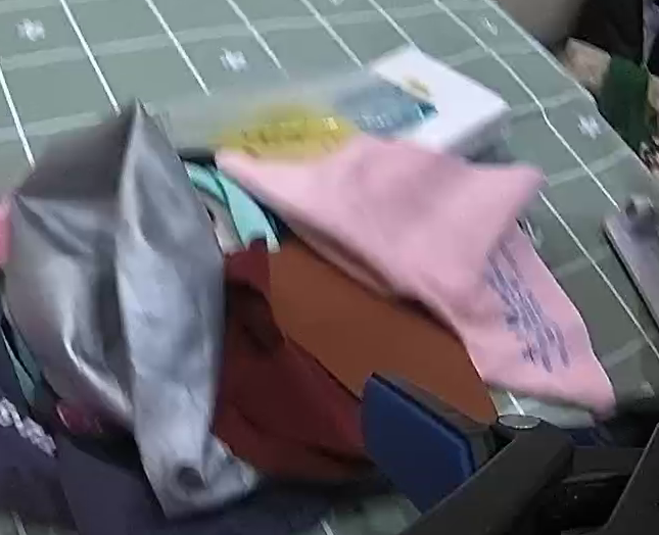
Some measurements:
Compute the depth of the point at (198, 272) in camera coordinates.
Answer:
Maybe 212 millimeters.
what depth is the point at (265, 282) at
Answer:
The point at (265, 282) sits about 230 millimeters away.
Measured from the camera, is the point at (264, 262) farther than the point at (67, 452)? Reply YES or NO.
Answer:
YES
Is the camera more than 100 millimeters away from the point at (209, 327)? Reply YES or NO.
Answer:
YES
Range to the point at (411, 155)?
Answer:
About 299 millimeters.
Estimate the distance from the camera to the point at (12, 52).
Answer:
Approximately 333 millimeters.
